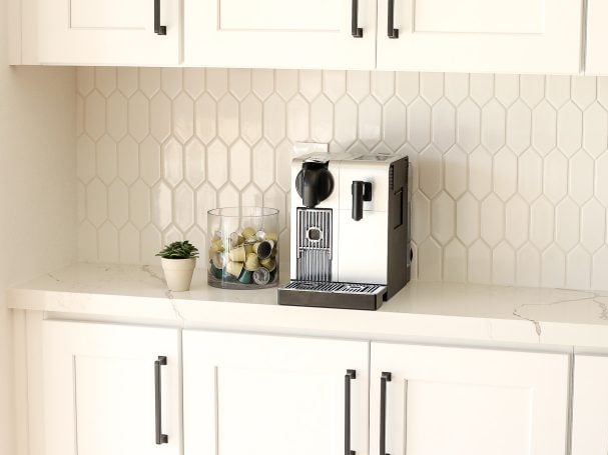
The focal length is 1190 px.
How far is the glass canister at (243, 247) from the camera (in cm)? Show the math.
Edges: (244, 206), (244, 288)
Actual size ≈ 18.4 cm
Size in the image = 288 − 206 = 82 px
Distance = focal length × actual size / size in the image = 1190 × 18.4 / 82 = 267.0 cm
